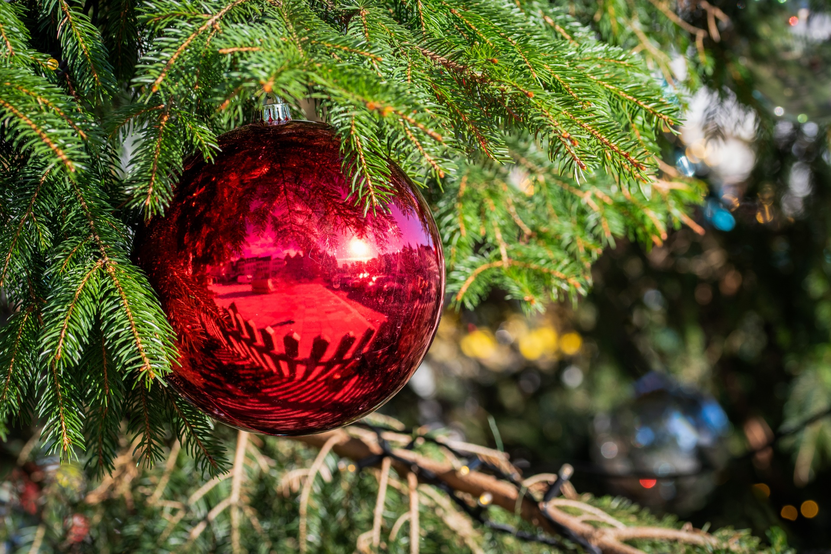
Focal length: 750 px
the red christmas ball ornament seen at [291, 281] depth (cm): 35.2
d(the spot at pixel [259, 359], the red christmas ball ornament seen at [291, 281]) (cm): 4.1
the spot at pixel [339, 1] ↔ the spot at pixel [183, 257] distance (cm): 15.4
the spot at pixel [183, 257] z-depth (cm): 36.1
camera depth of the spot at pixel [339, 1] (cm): 39.0
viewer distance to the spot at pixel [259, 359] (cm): 36.0
